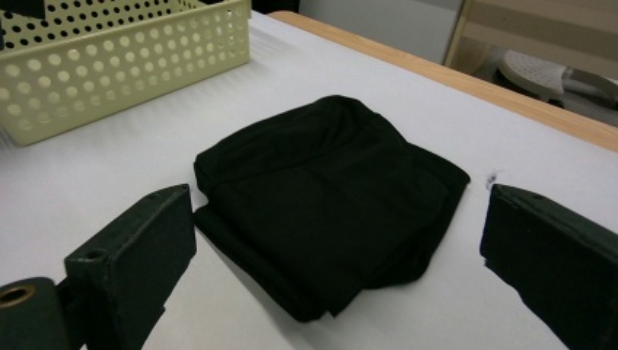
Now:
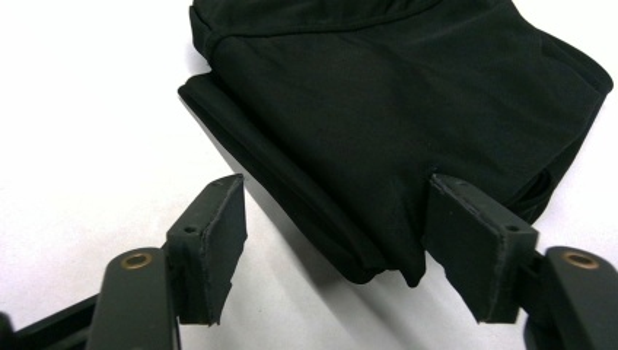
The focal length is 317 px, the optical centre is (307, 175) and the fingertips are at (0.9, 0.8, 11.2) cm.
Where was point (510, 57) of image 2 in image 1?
[396, 171]
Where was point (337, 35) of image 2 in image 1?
[288, 170]
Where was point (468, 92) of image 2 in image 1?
[368, 199]
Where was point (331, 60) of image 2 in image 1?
[284, 189]
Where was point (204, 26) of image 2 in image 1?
[205, 178]
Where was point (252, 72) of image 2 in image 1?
[237, 207]
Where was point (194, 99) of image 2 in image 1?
[201, 223]
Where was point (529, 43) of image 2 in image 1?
[406, 161]
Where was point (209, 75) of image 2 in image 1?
[208, 206]
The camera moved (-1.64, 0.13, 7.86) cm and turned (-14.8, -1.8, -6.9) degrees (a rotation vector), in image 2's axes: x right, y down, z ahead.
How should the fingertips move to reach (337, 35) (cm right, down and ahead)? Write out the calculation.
Same point in image 1: (288, 170)
Lens distortion: small
Corrected for the turn = (288, 170) rotated by (14.8, 1.8, 6.9) degrees = (303, 84)
Parallax in y = 84 - 35 = 49 px
Pixels from centre = 84 - 175 = -91 px
Depth = (focal length · move down - pixels from centre · move ahead) / parallax = (317 · 0.13 - (-91) · 7.86) / 49 = (41.21 - (-715.26)) / 49 = 756.47 / 49 = 15.4 cm
Right of the camera = (x - centre x) · depth / focal length = (337 - 307) · 15.4 / 317 = 1.5 cm
Down from the camera = (y - centre y) · depth / focal length = (35 - 175) · 15.4 / 317 = -6.8 cm
Offset = (right, down, depth) - fingertips = (1.5, -6.8, 15.4) - (0.9, 0.8, 11.2) = (0.6, -7.6, 4.2) cm
Between the fingers? no
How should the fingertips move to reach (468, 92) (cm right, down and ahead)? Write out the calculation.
Same point in image 1: (368, 199)
Lens distortion: small
Corrected for the turn = (368, 199) rotated by (14.8, 1.8, 6.9) degrees = (381, 124)
Parallax in x = 381 - 468 = -87 px
Pixels from centre = 381 - 307 = 74 px
Depth = (focal length · move right - pixels from centre · move ahead) / parallax = (317 · (-1.64) - 74 · 7.86) / (-87) = (-519.88 - 581.64) / (-87) = -1101.52 / (-87) = 12.7 cm
Right of the camera = (x - centre x) · depth / focal length = (468 - 307) · 12.7 / 317 = 6.5 cm
Down from the camera = (y - centre y) · depth / focal length = (92 - 175) · 12.7 / 317 = -3.3 cm
Offset = (right, down, depth) - fingertips = (6.5, -3.3, 12.7) - (0.9, 0.8, 11.2) = (5.6, -4.1, 1.5) cm
Between the fingers? no
